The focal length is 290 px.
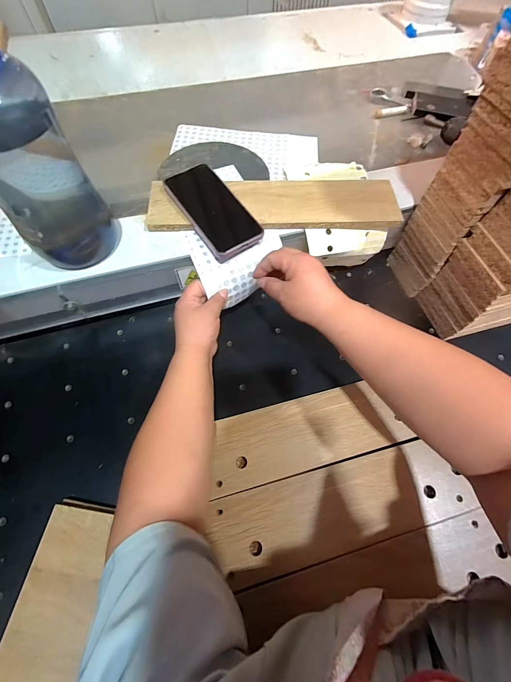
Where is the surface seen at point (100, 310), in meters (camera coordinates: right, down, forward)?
(-0.238, -0.047, 0.441)

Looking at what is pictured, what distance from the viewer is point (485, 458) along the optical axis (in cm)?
22.9

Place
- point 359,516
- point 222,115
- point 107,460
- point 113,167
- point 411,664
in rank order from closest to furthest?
point 411,664 < point 359,516 < point 107,460 < point 113,167 < point 222,115

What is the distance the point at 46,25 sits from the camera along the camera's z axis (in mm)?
1189

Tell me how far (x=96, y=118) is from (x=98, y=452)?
0.558 metres

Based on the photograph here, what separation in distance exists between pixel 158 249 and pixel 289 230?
192mm

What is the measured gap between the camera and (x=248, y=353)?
1.516ft

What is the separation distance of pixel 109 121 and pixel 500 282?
0.665 meters

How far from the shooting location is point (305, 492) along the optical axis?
350mm

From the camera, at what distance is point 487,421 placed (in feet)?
0.743

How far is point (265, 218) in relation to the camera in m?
0.413

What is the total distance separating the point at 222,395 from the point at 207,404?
0.083 m

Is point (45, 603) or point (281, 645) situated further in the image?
point (45, 603)

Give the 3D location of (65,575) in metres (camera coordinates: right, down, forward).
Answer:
(-0.203, 0.251, 0.308)

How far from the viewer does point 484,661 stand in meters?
0.195

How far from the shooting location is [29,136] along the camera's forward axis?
0.278 m

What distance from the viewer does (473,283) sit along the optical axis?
397mm

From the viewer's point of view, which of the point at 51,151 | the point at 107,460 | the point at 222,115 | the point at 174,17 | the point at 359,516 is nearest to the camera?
the point at 51,151

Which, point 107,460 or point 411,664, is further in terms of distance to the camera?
point 107,460

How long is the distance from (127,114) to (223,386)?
0.526 meters

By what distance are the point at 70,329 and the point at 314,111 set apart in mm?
605

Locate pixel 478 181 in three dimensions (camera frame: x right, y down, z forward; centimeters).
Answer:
(27.3, -19.5, 35.2)

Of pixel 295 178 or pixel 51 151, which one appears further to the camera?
pixel 295 178
